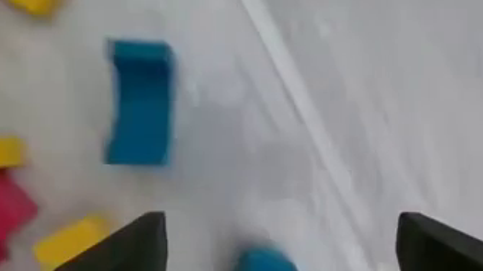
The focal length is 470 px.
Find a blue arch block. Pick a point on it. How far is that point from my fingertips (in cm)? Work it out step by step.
Where the fingertips would meet: at (279, 231), depth ~ 10.9 cm
Blue arch block: at (140, 103), depth ~ 24.5 cm
Ahead = object depth - fingertip depth = 24.5 - 10.9 = 13.6 cm
Right of the fingertips ~ -6.0 cm
Down from the fingertips ~ -4.4 cm
Straight-line distance = sqrt(ahead**2 + right**2 + down**2) = sqrt(13.6**2 + (-6.0)**2 + (-4.4)**2) = 15.5 cm
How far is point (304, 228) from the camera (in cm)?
26.3
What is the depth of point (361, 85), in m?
0.261
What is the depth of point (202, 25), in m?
0.256
